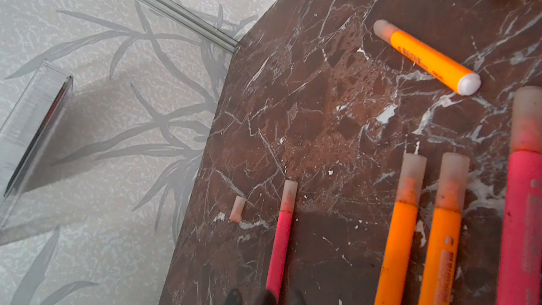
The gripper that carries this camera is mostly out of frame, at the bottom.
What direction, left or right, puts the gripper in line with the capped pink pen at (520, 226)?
right
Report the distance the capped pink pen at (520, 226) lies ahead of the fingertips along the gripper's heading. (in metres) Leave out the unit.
0.047
